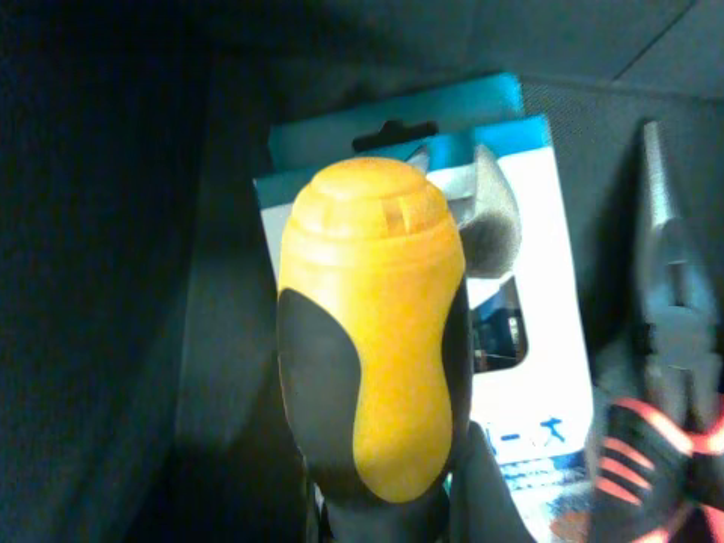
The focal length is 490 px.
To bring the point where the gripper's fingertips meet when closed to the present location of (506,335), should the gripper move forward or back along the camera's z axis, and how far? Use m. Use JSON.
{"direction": "forward", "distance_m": 0.029}

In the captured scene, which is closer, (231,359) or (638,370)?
(638,370)

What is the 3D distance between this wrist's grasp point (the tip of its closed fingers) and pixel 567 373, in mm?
55

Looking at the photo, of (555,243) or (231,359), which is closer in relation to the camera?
(555,243)

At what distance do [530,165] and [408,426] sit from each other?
8.1 cm

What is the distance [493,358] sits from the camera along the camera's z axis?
124 mm

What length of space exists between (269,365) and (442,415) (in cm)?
10.2

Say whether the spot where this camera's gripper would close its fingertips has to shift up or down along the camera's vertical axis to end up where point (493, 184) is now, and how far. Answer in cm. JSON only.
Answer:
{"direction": "up", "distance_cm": 5.6}

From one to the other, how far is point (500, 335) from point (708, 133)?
0.09 m

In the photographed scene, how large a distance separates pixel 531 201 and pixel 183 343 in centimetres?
11.6

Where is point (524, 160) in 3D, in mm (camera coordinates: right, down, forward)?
(41, -28, 119)

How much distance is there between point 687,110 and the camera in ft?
0.44

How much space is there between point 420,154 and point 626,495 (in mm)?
100

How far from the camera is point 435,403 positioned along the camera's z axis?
6.4 cm

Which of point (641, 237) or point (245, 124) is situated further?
point (245, 124)

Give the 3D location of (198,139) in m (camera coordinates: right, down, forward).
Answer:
(-0.050, -0.040, 0.154)

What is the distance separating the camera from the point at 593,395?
12.3 centimetres

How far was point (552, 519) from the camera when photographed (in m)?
0.12

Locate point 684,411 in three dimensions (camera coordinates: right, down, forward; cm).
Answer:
(8.1, 3.5, 11.7)

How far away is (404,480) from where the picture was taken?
6.3 centimetres

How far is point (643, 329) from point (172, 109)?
141 millimetres

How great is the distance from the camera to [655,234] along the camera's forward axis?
12.6cm

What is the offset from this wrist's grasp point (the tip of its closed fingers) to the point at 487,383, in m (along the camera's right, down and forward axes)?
(0.026, -0.005, 0.030)

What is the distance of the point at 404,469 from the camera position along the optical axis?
0.06 metres

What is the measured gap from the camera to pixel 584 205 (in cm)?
14.2
